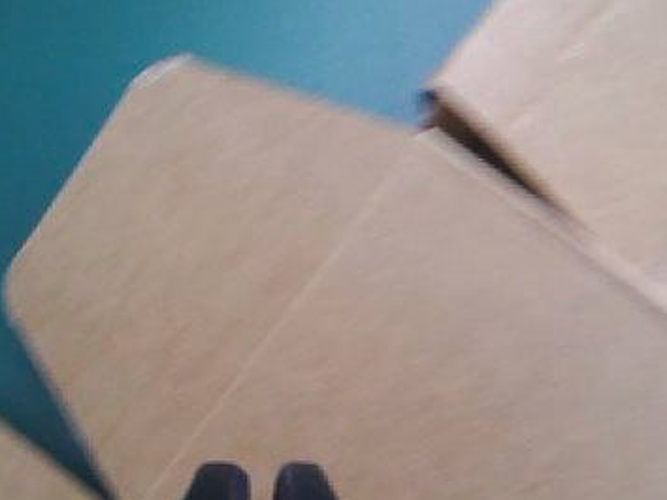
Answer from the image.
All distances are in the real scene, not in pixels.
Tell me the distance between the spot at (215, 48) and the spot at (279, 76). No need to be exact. 32 millimetres
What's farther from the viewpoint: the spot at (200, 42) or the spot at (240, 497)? the spot at (200, 42)
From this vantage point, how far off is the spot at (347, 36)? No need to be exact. 411 millimetres
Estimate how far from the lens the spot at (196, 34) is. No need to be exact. 412 millimetres
